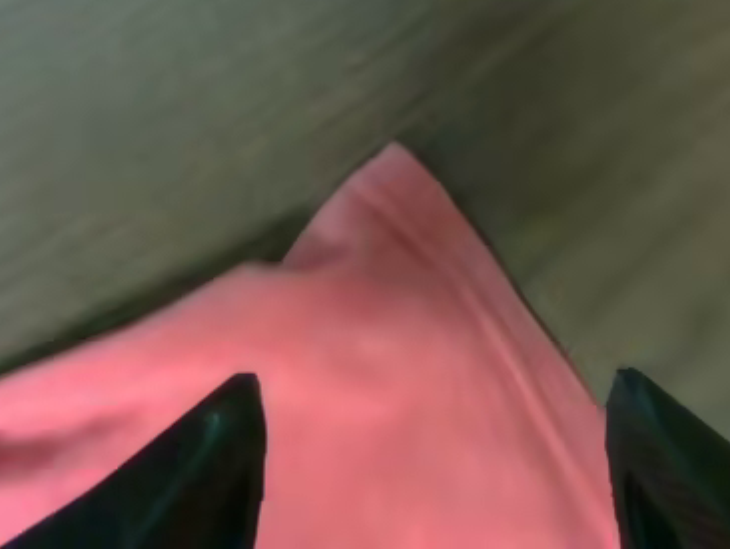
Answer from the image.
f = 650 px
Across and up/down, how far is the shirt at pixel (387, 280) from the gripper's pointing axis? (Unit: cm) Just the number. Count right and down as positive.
-1.2, 2.6

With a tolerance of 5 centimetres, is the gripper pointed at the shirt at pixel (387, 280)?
Yes

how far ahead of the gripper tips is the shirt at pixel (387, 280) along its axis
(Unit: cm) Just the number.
7.9

